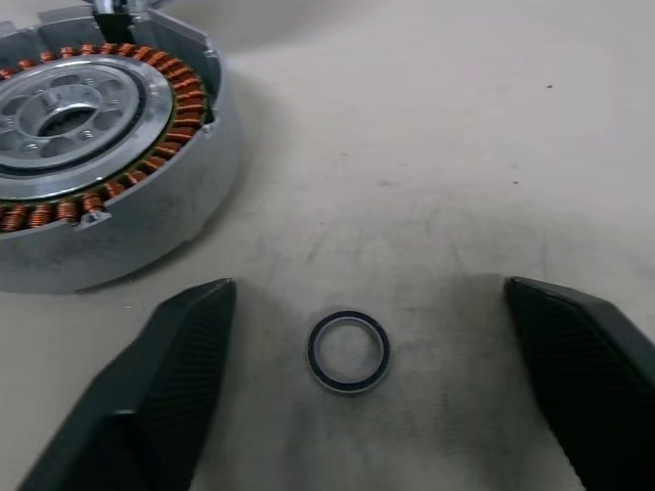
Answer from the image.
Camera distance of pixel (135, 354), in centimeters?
6.4 cm.
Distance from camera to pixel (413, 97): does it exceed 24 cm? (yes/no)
No.
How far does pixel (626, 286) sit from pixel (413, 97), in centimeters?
9.0 cm.
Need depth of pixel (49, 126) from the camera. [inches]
4.6 in.
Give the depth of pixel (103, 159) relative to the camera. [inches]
4.1 in.
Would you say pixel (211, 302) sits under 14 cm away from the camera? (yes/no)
Yes.
